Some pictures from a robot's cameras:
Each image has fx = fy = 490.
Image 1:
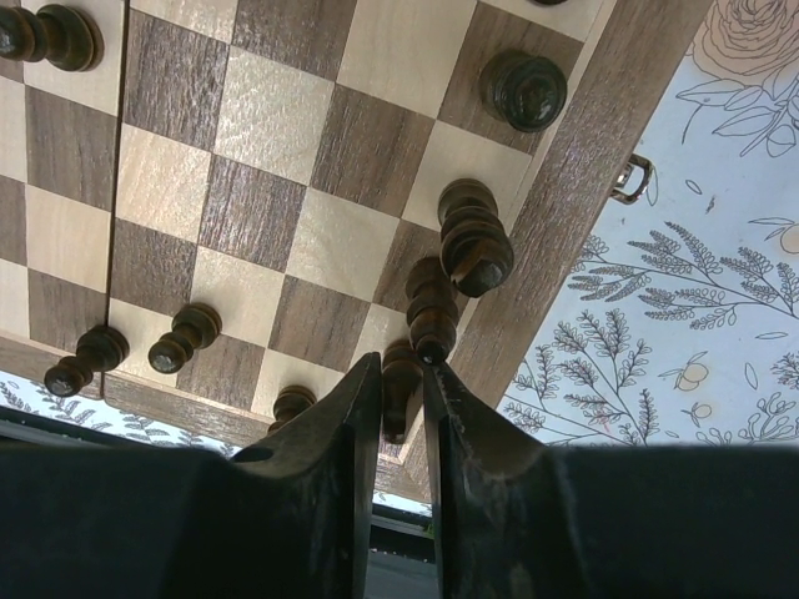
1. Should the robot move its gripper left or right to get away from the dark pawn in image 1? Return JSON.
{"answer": "right"}
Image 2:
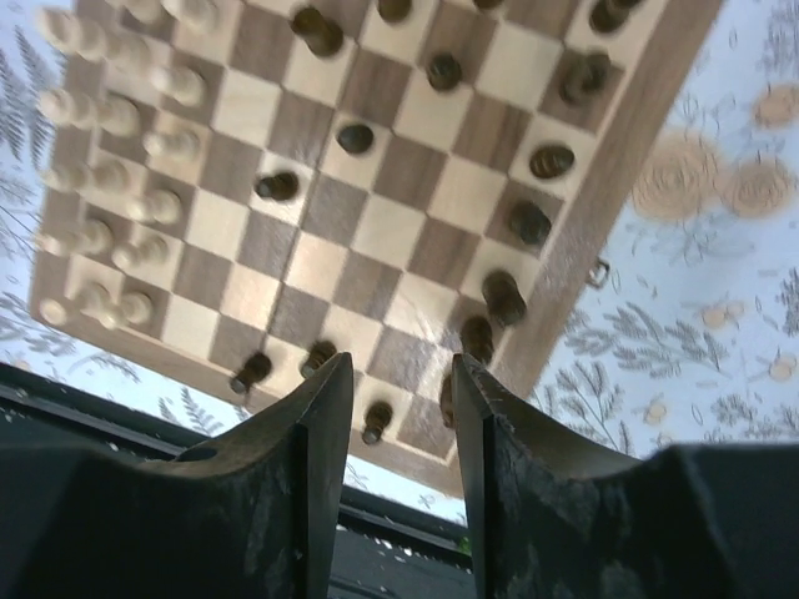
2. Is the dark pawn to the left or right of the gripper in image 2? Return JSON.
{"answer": "left"}
